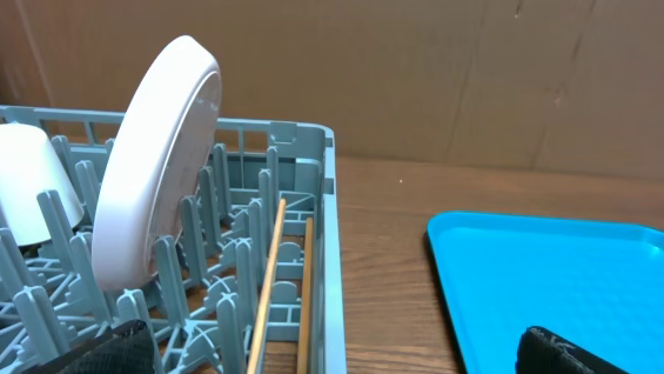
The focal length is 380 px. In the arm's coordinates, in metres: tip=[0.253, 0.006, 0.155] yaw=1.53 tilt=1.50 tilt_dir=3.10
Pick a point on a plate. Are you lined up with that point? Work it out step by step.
Plate: at (153, 171)
Spot straight below the gripper: below the image
Offset right in the image ≈ -0.095 m
Offset up in the image ≈ 0.114 m
Image right, in the arm's axes = (cos(yaw), sin(yaw)) = (cos(1.53), sin(1.53)) = (0.041, 0.999)
Image up, in the arm's axes = (-sin(yaw), cos(yaw)) = (-0.999, 0.041)
Move = offset right * image right + offset up * image up = -0.095 * (0.041, 0.999) + 0.114 * (-0.999, 0.041) = (-0.118, -0.090) m
Goal = tip + move = (0.253, 0.006) + (-0.118, -0.090) = (0.135, -0.084) m
Distance to move = sqrt((-0.118)^2 + (-0.090)^2) = 0.148 m
Lined up (within 0.02 m)? 0.148 >= 0.02, so no
